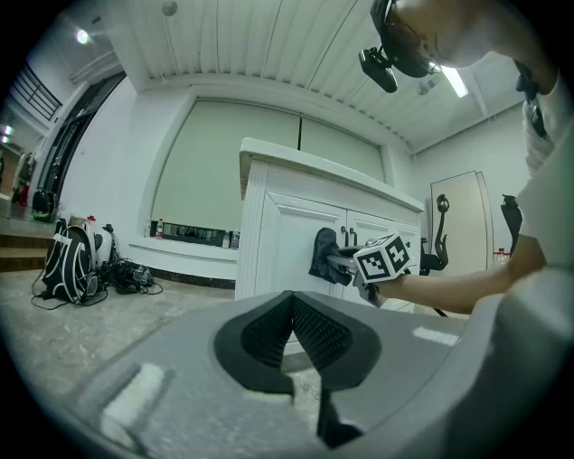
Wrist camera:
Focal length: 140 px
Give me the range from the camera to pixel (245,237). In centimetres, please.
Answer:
about 33.0 centimetres
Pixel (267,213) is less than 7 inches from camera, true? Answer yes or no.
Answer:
no
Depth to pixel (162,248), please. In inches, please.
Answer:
about 42.4 inches
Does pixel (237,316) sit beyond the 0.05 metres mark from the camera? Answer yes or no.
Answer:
yes
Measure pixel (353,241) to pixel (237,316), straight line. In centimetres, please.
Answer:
about 43.3 centimetres
